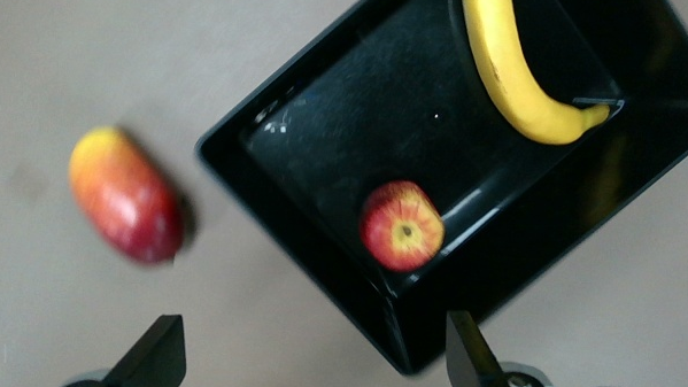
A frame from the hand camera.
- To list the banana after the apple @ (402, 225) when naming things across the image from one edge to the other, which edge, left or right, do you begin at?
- Left.
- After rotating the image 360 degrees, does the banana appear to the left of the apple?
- No.
